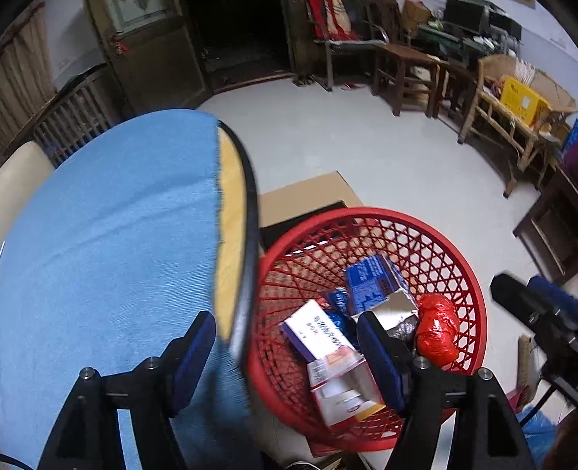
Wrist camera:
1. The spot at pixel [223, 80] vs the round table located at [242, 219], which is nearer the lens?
The round table located at [242, 219].
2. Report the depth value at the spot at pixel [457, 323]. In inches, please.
7.5 in.
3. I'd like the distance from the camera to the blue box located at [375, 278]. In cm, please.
25.3 cm.
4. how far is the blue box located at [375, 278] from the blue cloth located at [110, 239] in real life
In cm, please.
31.0 cm.
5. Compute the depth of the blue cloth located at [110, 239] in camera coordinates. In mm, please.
225 mm.
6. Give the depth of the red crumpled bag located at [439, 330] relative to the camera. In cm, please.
18.5 cm.
